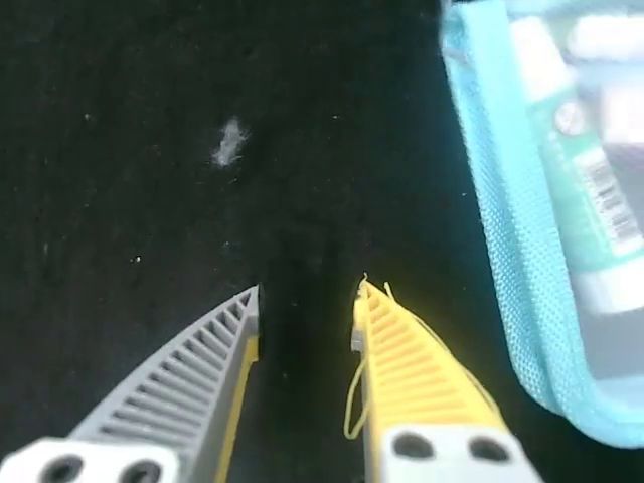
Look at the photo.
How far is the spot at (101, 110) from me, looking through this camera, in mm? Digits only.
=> 153
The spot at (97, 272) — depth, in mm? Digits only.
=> 146
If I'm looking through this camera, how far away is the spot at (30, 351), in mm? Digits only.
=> 144
